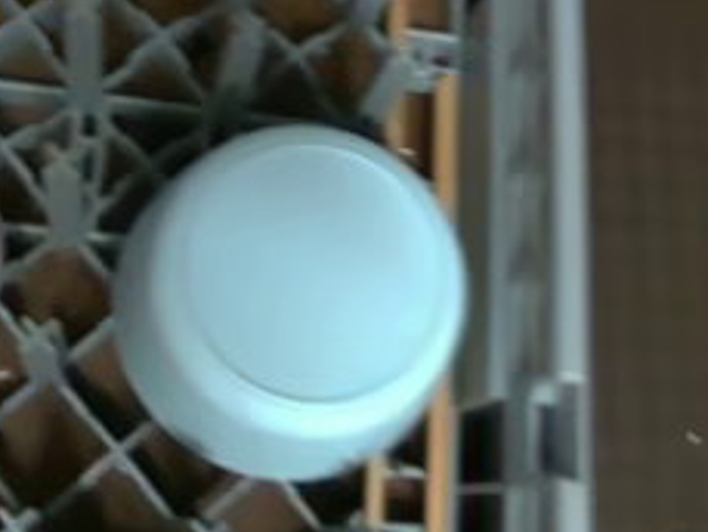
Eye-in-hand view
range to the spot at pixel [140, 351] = 31.0 centimeters
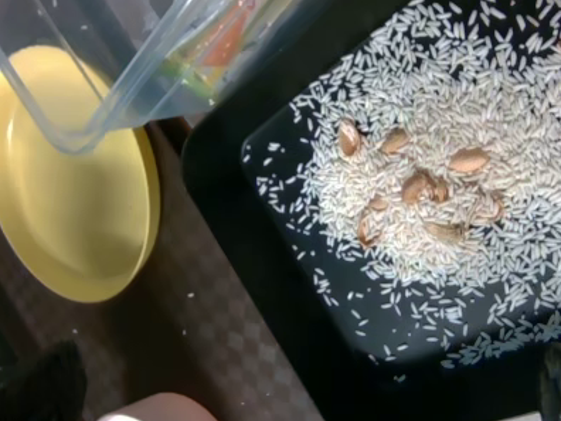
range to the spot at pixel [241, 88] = 21.9 centimeters
